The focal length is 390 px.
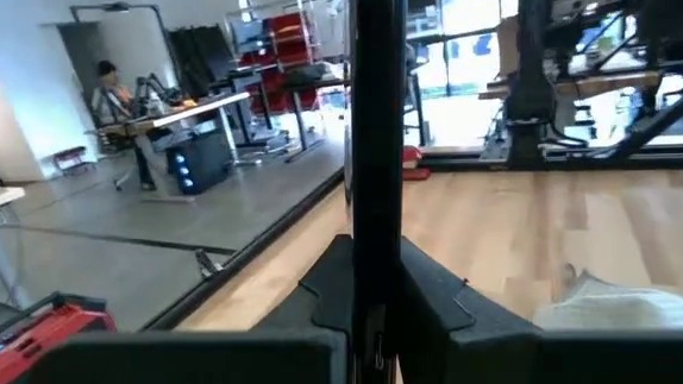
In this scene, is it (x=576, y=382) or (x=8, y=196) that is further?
(x=8, y=196)

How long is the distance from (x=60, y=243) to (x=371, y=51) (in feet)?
13.026

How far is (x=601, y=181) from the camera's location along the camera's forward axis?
24.93 inches

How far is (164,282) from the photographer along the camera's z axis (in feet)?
7.357

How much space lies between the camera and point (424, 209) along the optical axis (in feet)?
2.187

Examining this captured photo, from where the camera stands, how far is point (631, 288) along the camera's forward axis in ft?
1.252

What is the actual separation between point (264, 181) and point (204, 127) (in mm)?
861

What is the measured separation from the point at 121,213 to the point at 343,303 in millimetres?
4127

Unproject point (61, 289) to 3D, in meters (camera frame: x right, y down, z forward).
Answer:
(-1.792, 0.623, 2.415)

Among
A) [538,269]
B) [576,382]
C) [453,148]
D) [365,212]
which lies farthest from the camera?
[453,148]

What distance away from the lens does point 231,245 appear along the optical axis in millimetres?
2523

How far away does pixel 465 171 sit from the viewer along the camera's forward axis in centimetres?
78.2

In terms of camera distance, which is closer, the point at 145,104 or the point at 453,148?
the point at 453,148

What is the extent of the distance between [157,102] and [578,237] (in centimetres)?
370.1

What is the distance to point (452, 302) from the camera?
6.8 cm

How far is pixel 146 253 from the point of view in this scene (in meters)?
2.672

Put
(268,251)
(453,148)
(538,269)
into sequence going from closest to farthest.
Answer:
1. (538,269)
2. (268,251)
3. (453,148)

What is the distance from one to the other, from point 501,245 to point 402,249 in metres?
0.470

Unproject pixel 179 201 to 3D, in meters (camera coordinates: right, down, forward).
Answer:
(-1.534, 0.089, 3.607)

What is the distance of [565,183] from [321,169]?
2.981 meters

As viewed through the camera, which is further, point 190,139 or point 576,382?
point 190,139

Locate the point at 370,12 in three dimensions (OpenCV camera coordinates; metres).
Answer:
(0.006, -0.034, 0.073)

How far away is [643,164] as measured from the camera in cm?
64.2
